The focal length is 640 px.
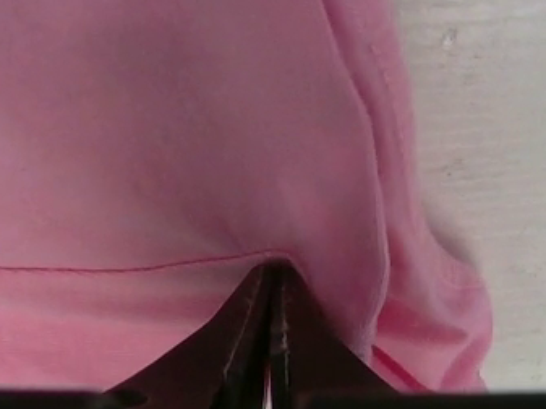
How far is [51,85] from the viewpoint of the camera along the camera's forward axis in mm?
121

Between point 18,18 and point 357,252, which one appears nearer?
point 18,18

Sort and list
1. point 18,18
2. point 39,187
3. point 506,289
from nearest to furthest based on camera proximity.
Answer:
point 18,18 → point 39,187 → point 506,289

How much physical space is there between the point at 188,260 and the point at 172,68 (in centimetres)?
4.7

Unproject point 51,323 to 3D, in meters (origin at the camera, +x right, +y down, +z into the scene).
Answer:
(-0.055, 0.030, 0.161)

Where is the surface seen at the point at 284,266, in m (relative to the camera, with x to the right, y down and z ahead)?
(0.003, 0.014, 0.142)

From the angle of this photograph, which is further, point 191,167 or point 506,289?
point 506,289

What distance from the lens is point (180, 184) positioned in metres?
0.133

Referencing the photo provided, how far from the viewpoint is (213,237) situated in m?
0.141

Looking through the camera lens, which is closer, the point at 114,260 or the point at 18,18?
the point at 18,18

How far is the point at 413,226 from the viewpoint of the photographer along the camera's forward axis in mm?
136

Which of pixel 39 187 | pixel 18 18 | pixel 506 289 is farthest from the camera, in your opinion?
pixel 506 289

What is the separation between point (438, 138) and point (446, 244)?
31mm

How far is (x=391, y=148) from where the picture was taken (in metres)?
0.124

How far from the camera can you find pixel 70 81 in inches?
4.75

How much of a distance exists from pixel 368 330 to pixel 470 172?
43 millimetres

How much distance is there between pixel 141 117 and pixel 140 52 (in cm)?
1.3

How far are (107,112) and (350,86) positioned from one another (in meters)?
0.047

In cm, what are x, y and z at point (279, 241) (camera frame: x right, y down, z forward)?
(0.2, 0.8, 13.8)

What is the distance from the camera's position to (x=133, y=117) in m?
0.125

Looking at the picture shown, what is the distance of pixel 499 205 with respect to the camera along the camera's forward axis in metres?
0.140

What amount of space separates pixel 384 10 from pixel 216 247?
6.3 cm

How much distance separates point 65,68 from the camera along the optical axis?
0.391ft
